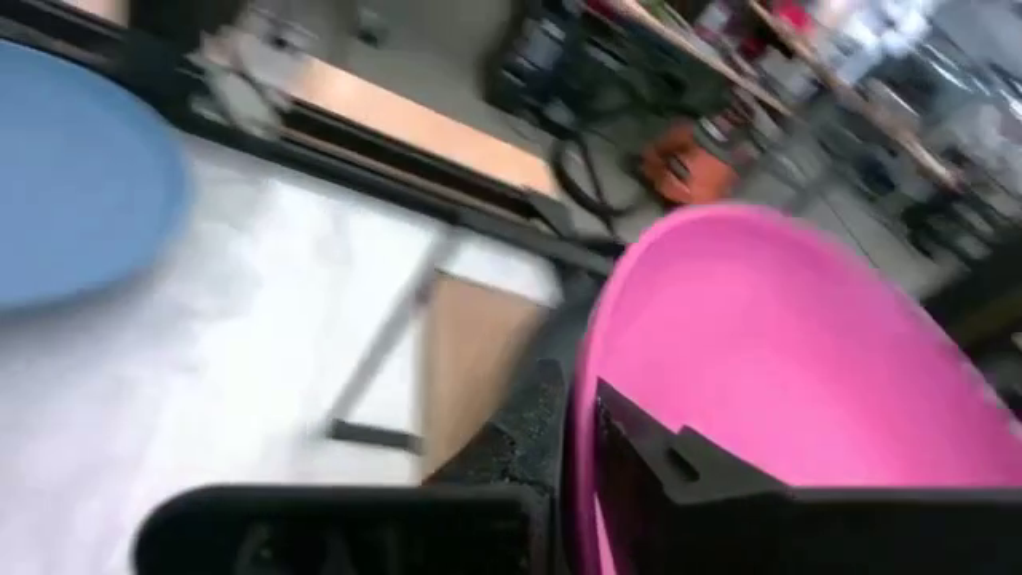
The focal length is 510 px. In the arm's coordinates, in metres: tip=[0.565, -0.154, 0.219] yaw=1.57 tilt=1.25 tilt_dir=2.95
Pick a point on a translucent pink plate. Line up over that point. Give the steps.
Translucent pink plate: pixel (757, 341)
Going straight down, the gripper lands at: (563, 374)
Gap right in the picture ~ 0.078 m
Gap up in the picture ~ 0.044 m
Picture right, in the arm's axes = (cos(yaw), sin(yaw)) = (cos(1.57), sin(1.57)) = (0.001, 1.000)
Picture up, in the arm's axes = (-sin(yaw), cos(yaw)) = (-1.000, 0.001)
Move = gap right * picture right + gap up * picture up = 0.078 * (0.001, 1.000) + 0.044 * (-1.000, 0.001) = (-0.044, 0.078) m
Target = tip + move = (0.565, -0.154) + (-0.044, 0.078) = (0.521, -0.076) m
Length of the move = sqrt((-0.044)**2 + 0.078**2) = 0.090 m
Lined up before the move (within 0.02 m)? 0.090 >= 0.02, so no
